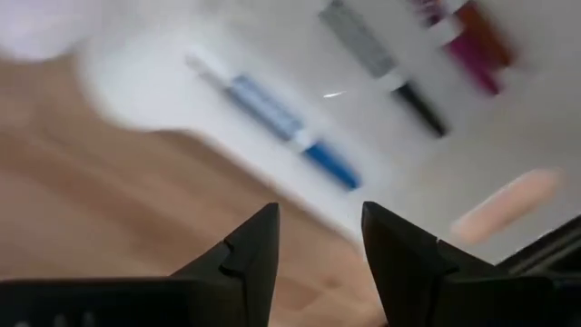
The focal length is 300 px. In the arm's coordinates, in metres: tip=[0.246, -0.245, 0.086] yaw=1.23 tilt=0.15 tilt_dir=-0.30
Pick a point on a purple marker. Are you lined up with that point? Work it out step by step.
Purple marker: at (440, 23)
Going straight down, the gripper lands at: (310, 124)
Error right in the image: about 0.067 m
Error up in the image: about 0.059 m
Image right, in the arm's axes = (cos(yaw), sin(yaw)) = (cos(1.23), sin(1.23)) = (0.334, 0.942)
Image up, in the arm's axes = (-sin(yaw), cos(yaw)) = (-0.942, 0.334)
Move = error right * image right + error up * image up = 0.067 * (0.334, 0.942) + 0.059 * (-0.942, 0.334) = (-0.033, 0.083) m
Target = tip + move = (0.246, -0.245) + (-0.033, 0.083) = (0.213, -0.162) m
Distance to move = sqrt((-0.033)^2 + 0.083^2) = 0.089 m
Lined up (within 0.02 m)? 0.089 >= 0.02, so no
